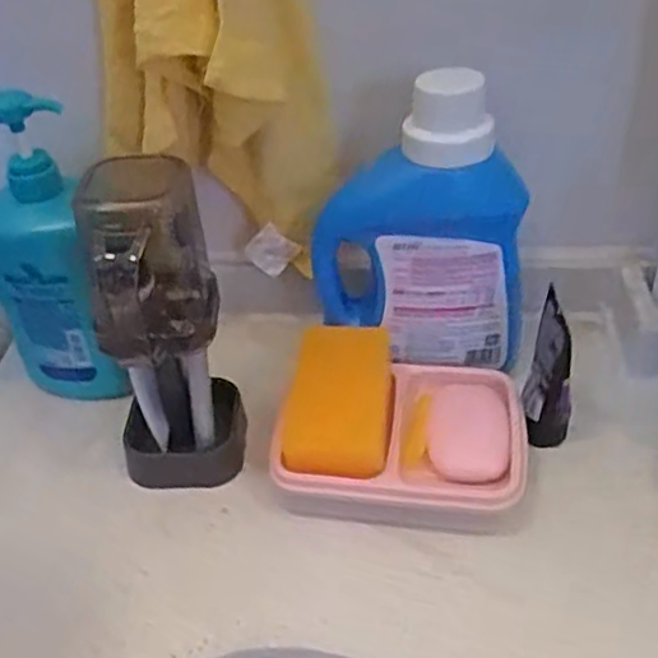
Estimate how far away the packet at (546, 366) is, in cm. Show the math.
Opposite edges: (549, 283), (546, 448)
Actual span: about 10.5 cm
Span in the image = sqrt((549 - 546)^2 + (448 - 283)^2) = 165 px
Focal length: about 780 px
Depth = focal length * actual span / span in the image = 780 * 10.5 / 165 = 49.6 cm
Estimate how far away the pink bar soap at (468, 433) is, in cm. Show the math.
Opposite edges: (468, 383), (468, 483)
Actual span: about 6.5 cm
Span in the image = 483 - 383 = 100 px
Depth = focal length * actual span / span in the image = 780 * 6.5 / 100 = 50.7 cm
